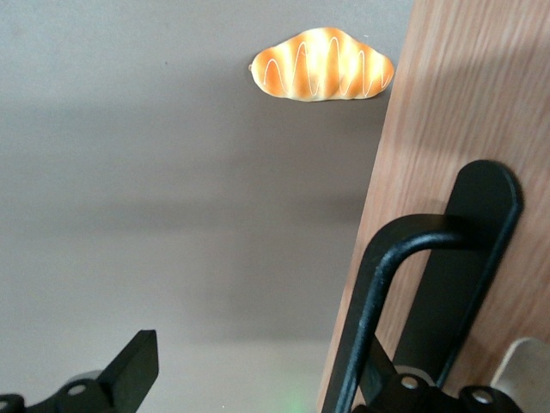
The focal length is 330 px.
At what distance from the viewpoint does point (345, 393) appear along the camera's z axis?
128 millimetres

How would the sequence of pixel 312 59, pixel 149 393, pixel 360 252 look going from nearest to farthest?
1. pixel 360 252
2. pixel 312 59
3. pixel 149 393

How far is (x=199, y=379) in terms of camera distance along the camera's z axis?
489 mm

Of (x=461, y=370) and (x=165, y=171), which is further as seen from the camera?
(x=165, y=171)

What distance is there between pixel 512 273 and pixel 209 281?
0.358m

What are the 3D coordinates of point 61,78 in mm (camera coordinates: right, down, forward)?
(-203, -125, 311)

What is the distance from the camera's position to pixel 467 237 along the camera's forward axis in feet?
0.369

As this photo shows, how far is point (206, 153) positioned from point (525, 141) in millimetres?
295

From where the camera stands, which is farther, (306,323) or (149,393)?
(149,393)

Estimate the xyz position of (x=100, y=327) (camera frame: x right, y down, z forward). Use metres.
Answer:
(-0.232, 0.152, 0.435)

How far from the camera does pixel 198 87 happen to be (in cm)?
32.4

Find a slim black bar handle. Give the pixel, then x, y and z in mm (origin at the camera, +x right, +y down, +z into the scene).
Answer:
[378, 284], at (34, 24, 111)

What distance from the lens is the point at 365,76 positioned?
304 mm

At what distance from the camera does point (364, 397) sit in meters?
0.124

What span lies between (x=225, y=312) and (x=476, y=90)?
1.294 feet

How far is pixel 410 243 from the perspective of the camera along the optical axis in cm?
10.9

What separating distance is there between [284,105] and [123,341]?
37.2 cm

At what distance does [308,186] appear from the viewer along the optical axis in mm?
376
